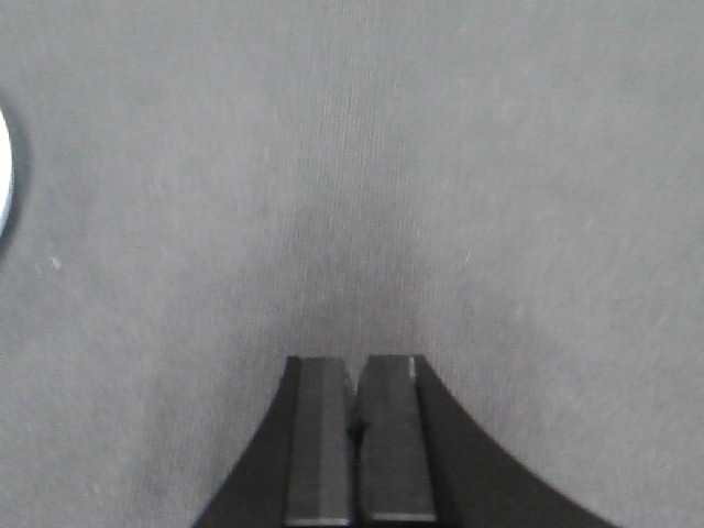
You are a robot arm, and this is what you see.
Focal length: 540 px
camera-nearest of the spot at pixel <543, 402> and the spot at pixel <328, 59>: The spot at pixel <543, 402>.
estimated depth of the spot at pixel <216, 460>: 23.6 centimetres.
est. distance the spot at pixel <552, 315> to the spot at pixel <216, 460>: 17.3 centimetres.
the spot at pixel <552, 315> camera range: 27.2 centimetres.
